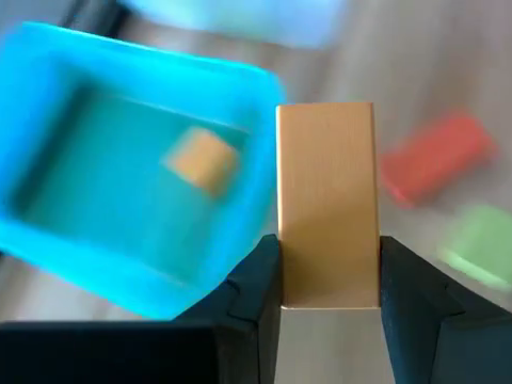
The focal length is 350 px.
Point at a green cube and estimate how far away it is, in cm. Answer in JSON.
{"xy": [493, 248], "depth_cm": 16.3}
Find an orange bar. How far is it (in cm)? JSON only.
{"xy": [326, 203], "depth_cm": 9.5}
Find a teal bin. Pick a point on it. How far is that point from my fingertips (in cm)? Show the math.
Where the fingertips would meet: at (329, 255), depth ≈ 11.0 cm
Teal bin: at (114, 213), depth ≈ 23.8 cm
Ahead = object depth - fingertip depth = 23.8 - 11.0 = 12.8 cm
Right of the fingertips ≈ -13.7 cm
Down from the fingertips ≈ -0.6 cm
Total distance = √(ahead² + right² + down²) = √(12.8² + (-13.7)² + (-0.6)²) = 18.8 cm
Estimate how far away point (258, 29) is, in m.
0.244
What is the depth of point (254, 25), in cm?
24.1
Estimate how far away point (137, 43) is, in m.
0.283
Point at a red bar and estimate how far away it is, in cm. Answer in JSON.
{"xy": [436, 158], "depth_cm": 19.5}
